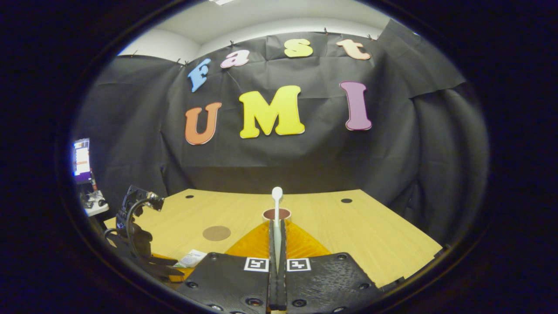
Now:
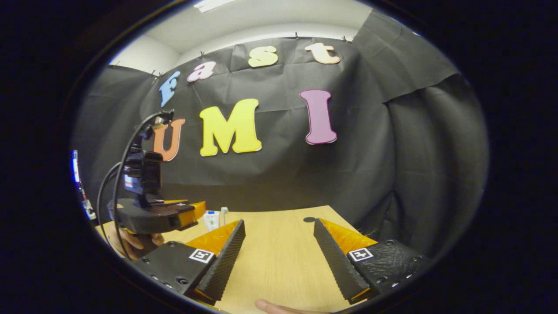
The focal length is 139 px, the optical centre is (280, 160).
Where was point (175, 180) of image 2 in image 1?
[210, 163]
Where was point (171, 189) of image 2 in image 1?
[206, 171]
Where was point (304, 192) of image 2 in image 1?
[341, 175]
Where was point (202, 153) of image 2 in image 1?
[242, 135]
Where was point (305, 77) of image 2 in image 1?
[341, 70]
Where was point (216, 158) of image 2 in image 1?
[258, 140]
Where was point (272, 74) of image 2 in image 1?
[309, 65]
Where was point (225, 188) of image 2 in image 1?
[265, 169]
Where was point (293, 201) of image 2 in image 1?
[330, 184]
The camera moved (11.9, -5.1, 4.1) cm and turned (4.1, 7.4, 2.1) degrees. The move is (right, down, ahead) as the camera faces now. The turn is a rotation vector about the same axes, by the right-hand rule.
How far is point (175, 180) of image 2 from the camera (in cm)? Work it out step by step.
In image 1: (210, 163)
Lens distortion: too large to triangulate
Estimated depth ~ 63.9 cm
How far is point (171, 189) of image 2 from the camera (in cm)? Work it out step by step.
In image 1: (206, 171)
Lens distortion: too large to triangulate
Estimated depth ~ 63.9 cm
